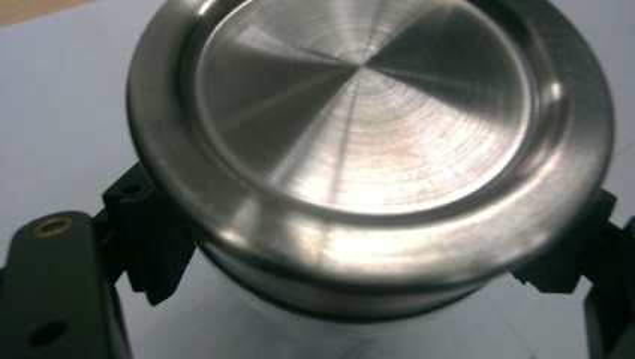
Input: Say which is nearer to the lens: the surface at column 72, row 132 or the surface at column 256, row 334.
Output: The surface at column 256, row 334
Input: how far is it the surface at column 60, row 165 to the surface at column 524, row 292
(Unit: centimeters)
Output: Roughly 23.7 cm
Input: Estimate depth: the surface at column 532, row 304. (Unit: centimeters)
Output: Roughly 14.4 cm
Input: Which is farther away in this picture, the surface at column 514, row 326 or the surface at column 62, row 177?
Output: The surface at column 62, row 177
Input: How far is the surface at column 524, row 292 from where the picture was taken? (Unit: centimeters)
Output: Roughly 14.7 cm
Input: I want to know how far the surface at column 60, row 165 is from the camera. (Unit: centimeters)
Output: Roughly 16.9 cm
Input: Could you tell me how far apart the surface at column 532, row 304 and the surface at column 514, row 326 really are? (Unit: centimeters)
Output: Roughly 1.4 cm
